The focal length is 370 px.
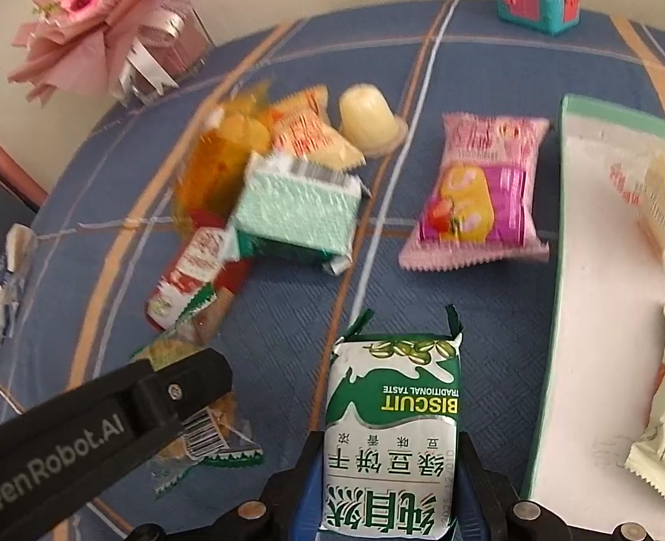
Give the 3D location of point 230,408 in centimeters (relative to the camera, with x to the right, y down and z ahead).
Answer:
(-4.0, 5.0, 12.8)

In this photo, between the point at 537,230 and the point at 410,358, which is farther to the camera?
the point at 537,230

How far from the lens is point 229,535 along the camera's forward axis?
2.39 inches

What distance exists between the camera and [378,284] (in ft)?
0.593

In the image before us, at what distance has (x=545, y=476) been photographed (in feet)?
0.356

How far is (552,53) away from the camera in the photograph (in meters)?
0.240

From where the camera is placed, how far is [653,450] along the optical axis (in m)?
0.083

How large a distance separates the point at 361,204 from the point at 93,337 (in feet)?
0.763

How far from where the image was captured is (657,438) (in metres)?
0.086

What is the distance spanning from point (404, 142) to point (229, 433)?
0.643 feet

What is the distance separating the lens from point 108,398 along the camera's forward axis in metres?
0.062

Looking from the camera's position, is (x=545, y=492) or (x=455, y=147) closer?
(x=545, y=492)

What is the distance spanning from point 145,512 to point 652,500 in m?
0.263

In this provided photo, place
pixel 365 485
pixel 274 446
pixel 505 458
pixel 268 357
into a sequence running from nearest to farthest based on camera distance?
pixel 365 485 → pixel 505 458 → pixel 274 446 → pixel 268 357

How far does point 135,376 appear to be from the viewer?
0.068m

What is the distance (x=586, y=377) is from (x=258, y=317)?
16.5 cm

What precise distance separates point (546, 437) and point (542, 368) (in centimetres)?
3.0

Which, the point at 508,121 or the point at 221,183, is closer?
the point at 508,121

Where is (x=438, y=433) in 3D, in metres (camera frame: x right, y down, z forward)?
(0.029, 0.045, 0.091)

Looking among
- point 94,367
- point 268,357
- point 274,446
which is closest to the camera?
point 274,446

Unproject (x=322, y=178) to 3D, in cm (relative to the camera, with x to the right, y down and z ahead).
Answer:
(-0.6, -4.9, 19.1)

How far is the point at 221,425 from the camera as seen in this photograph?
12.3 centimetres

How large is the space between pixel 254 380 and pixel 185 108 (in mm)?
366
